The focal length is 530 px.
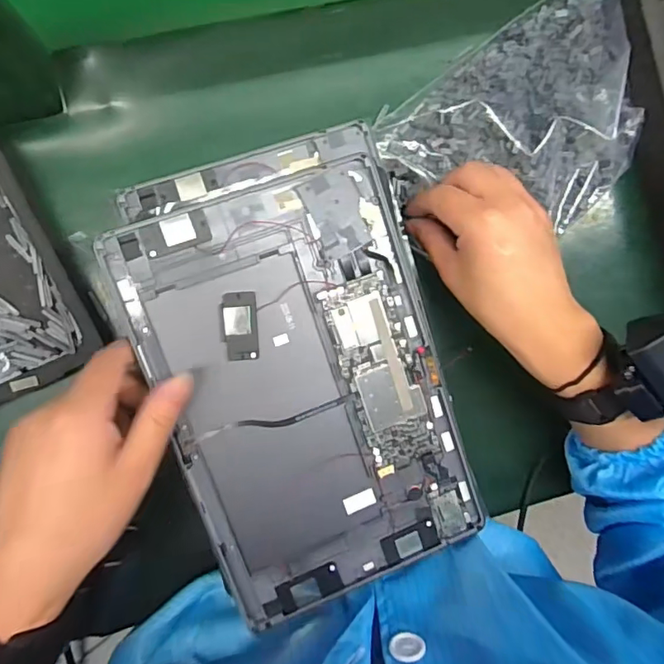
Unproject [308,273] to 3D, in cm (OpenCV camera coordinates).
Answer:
(-1.4, -3.5, 31.8)

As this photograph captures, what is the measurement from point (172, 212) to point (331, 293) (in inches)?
4.04

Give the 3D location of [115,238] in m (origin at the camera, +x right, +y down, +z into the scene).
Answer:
(-0.120, -0.052, 0.292)

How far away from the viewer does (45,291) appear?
33.9cm

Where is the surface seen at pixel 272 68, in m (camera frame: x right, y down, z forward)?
(-0.041, -0.180, 0.361)

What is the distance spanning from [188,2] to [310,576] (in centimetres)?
38.1

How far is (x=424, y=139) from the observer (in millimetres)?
371

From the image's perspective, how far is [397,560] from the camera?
1.124 feet

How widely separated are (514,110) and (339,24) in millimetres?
137

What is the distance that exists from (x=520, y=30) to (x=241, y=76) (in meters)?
0.198

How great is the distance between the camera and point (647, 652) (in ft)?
0.864

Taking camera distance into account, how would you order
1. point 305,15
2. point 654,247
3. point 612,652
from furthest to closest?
point 654,247
point 305,15
point 612,652

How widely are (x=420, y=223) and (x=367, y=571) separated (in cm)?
23.3

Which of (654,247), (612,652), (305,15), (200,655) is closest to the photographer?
(612,652)

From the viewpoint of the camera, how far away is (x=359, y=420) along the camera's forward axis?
1.088 ft

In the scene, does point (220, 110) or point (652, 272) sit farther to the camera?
point (652, 272)

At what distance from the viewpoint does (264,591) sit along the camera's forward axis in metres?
0.327

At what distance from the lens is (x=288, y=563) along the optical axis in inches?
13.00

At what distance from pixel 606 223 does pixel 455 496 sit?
236 mm

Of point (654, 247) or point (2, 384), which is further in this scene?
point (654, 247)

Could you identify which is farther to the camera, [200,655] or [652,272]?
[652,272]

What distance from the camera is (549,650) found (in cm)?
25.2

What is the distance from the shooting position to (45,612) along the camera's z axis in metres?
0.251
